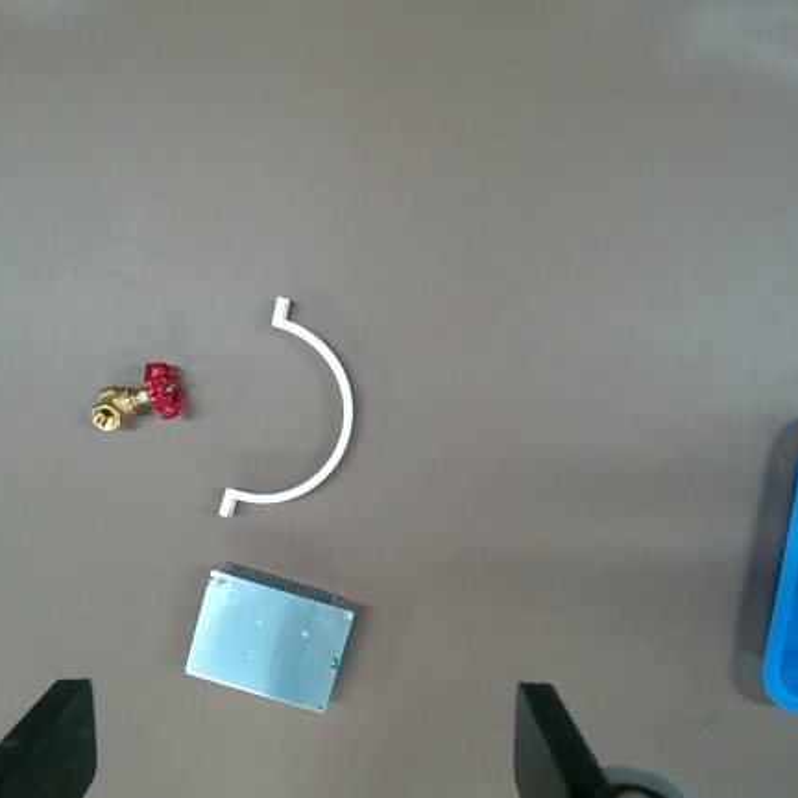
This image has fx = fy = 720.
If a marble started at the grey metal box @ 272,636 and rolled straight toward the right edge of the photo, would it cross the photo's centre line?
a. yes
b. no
a
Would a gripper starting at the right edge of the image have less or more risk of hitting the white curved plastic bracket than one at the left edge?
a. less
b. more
a
